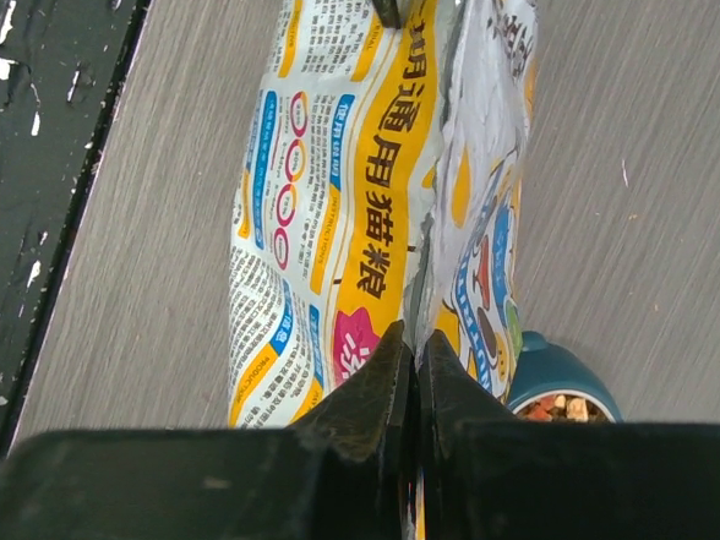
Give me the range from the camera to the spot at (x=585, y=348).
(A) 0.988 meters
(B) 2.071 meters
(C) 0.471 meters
C

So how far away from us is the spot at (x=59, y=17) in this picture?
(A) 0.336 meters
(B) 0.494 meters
A

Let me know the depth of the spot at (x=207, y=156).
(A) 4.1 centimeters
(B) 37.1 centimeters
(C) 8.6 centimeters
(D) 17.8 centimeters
B

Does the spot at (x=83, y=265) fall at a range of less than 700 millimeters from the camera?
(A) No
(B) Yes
B

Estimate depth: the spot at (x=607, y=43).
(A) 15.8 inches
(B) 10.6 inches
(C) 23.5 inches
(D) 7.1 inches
A

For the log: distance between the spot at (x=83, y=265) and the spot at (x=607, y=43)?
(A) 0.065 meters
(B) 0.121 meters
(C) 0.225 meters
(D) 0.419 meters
D

